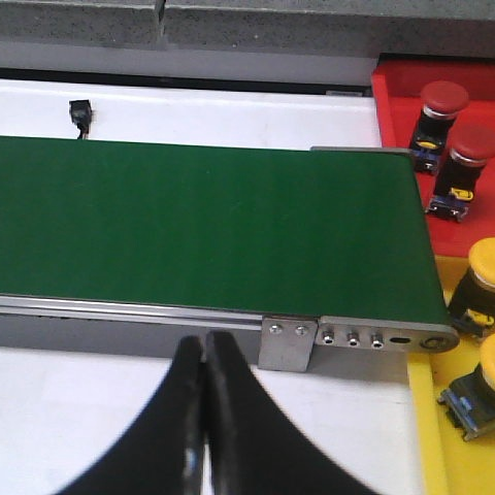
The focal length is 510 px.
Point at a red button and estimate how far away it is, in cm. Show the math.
Position in the image: (443, 97)
Edges: (421, 97), (468, 97)
Span in pixels = 468 - 421 = 47 px
Physical span ≈ 3.7 cm
Distance from the camera = focal length · physical span / span in pixels = 510 · 3.7 / 47 = 40.1 cm
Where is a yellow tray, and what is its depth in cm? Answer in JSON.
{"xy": [493, 464], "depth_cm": 30.9}
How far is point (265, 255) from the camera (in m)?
0.33
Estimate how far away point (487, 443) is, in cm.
31.7
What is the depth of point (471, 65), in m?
0.50
